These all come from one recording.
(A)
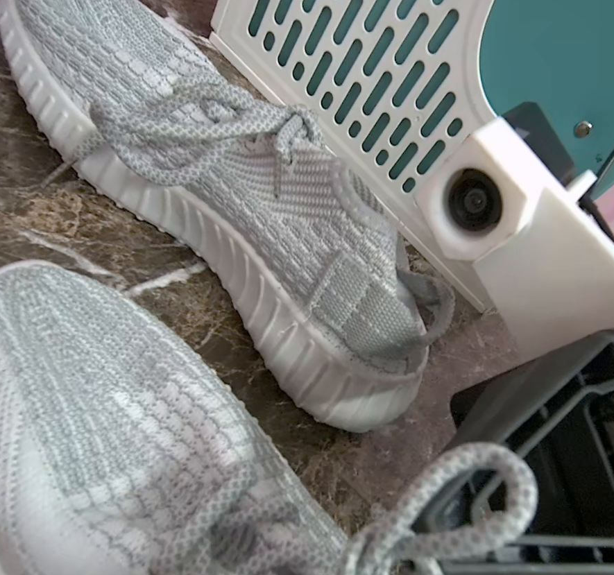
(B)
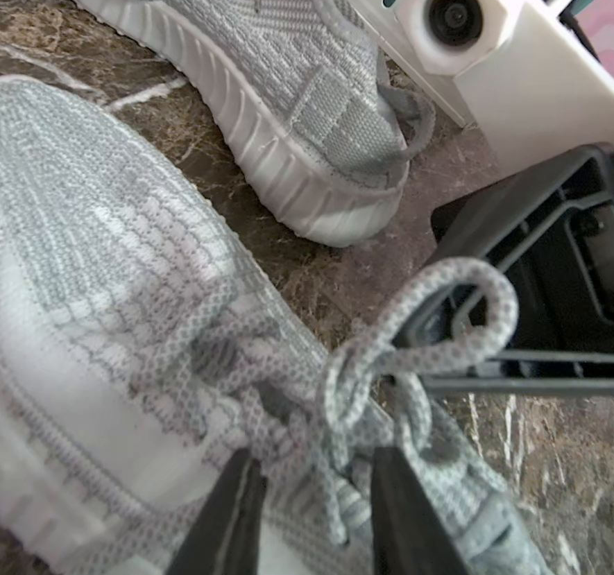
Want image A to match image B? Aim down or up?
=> down
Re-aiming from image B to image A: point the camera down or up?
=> up
